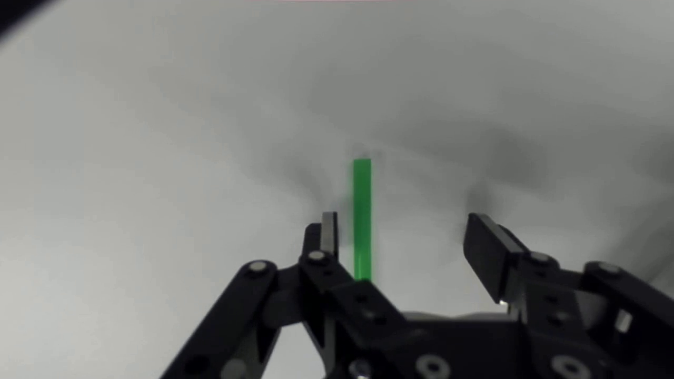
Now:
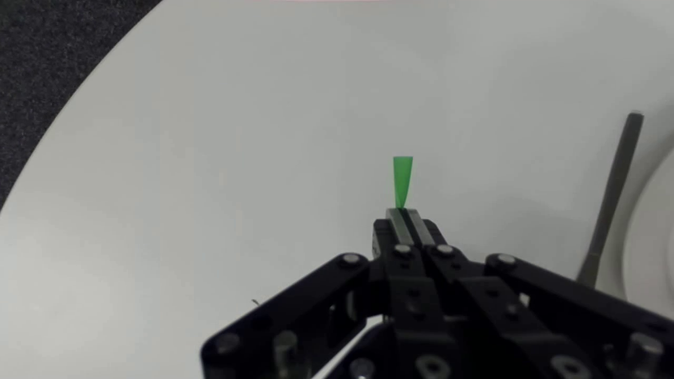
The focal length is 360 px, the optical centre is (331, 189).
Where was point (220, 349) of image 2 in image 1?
on the gripper
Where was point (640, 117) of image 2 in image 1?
out of view
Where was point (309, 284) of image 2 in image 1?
on the gripper
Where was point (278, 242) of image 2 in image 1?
[328, 156]
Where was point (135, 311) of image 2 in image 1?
[79, 305]
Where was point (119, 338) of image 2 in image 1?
[54, 357]
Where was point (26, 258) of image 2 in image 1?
out of view
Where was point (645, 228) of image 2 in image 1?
out of view
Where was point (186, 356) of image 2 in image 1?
out of view
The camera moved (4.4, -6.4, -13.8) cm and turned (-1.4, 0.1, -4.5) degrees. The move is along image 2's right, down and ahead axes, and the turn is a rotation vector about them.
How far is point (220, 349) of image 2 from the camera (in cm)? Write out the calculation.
Match in image 1: it moves with the camera, so can't triangulate
Depth: about 8.2 cm
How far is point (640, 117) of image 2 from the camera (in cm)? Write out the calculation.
Match in image 1: out of view, so can't triangulate
Depth: about 28.1 cm
